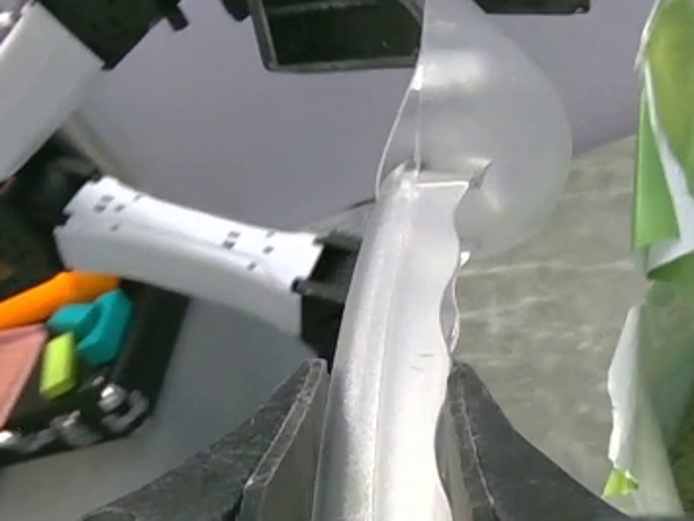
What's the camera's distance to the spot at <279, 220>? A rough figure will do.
91 cm.
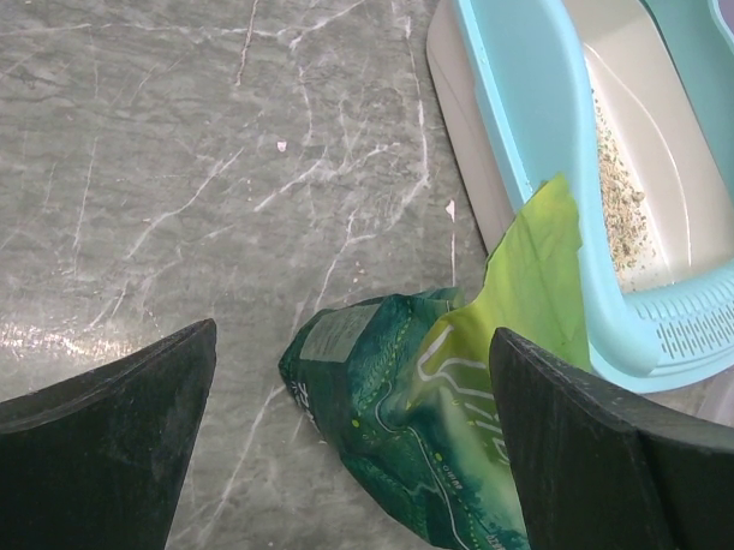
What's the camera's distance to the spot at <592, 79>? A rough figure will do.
62 cm.
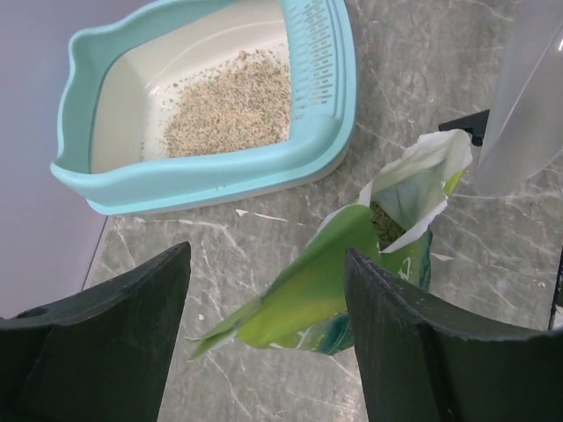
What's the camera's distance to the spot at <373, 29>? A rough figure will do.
53 cm.
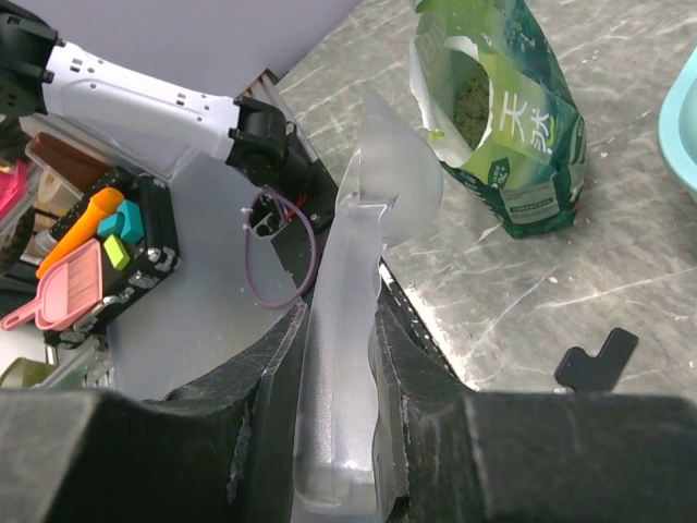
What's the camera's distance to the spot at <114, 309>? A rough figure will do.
73 cm.
